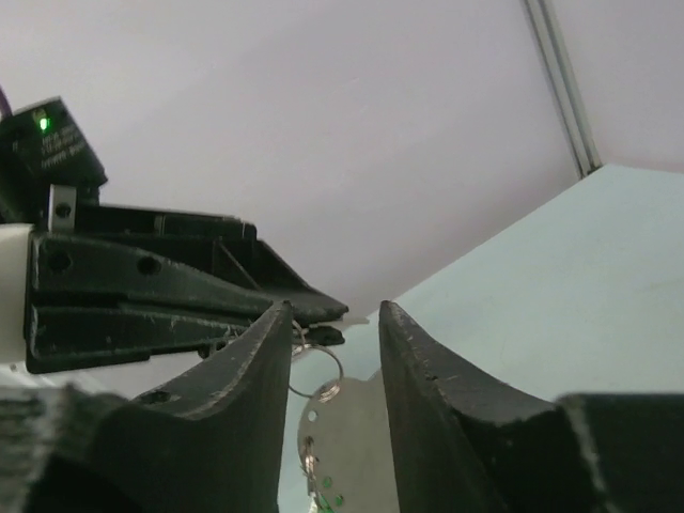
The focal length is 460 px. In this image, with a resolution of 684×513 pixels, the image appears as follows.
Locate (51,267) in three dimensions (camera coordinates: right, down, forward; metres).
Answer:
(-0.114, 0.004, 0.178)

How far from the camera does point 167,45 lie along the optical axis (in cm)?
64.5

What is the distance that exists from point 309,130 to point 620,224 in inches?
18.60

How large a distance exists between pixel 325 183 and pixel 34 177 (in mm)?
540

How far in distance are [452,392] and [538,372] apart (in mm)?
470

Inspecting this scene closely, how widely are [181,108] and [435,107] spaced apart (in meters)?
0.404

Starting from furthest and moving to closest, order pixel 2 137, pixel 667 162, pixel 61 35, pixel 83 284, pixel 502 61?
pixel 502 61
pixel 667 162
pixel 61 35
pixel 2 137
pixel 83 284

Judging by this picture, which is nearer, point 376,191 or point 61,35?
point 61,35

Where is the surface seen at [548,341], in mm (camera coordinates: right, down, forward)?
(235, 97, 522)

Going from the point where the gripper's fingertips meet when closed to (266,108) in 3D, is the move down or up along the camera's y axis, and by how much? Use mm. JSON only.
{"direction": "up", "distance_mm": 244}

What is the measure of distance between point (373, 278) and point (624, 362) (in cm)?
44.3

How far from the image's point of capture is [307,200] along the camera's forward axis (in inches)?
29.84

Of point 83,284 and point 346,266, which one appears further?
point 346,266

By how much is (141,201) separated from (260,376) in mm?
683

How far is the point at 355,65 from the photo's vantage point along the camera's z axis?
2.345ft

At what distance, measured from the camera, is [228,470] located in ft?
0.212

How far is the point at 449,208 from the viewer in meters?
0.823

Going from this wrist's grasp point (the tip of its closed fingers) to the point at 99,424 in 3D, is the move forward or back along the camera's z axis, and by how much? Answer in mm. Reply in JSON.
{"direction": "back", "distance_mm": 113}

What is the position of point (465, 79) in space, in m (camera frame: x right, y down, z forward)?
(0.204, -0.293, 0.762)

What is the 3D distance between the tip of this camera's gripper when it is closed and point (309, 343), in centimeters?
3.8

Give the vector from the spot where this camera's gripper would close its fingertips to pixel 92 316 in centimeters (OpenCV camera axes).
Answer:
(-9.9, 0.7, 3.5)

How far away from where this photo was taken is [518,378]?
0.499m

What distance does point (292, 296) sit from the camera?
192mm

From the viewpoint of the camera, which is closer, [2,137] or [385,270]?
[2,137]

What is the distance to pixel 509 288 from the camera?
640 millimetres

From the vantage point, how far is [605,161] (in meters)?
0.812

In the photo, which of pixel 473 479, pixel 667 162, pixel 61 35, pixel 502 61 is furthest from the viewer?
pixel 502 61
